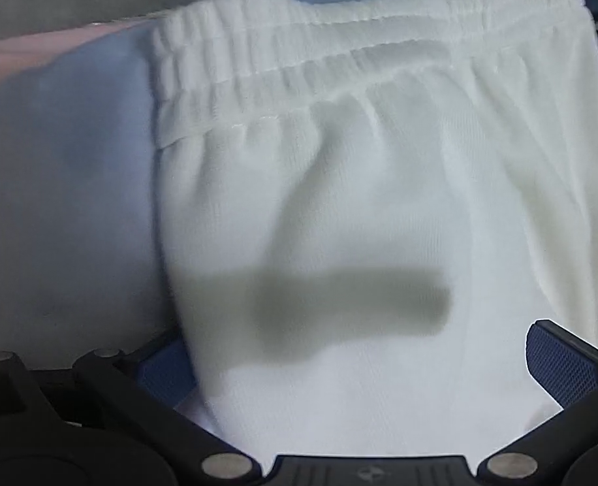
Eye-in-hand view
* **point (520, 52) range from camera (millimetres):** 282
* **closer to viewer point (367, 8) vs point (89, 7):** point (367, 8)
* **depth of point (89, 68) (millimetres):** 144
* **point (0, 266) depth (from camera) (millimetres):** 119
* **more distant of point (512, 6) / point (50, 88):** point (512, 6)
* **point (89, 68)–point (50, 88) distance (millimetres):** 16
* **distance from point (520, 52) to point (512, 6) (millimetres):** 32
